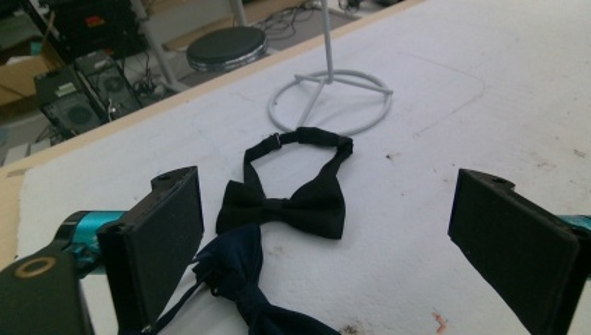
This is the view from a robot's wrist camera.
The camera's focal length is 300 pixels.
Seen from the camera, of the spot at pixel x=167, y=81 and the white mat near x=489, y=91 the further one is the spot at pixel x=167, y=81.
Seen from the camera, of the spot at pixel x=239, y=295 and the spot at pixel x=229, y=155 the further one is the spot at pixel x=229, y=155.
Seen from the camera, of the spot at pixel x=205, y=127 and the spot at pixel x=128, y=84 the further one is the spot at pixel x=128, y=84.
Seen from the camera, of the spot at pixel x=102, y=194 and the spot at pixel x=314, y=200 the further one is the spot at pixel x=102, y=194.
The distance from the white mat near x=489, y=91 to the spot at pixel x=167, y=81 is 177.1 cm.
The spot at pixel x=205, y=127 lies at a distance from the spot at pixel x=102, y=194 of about 12.3 cm.
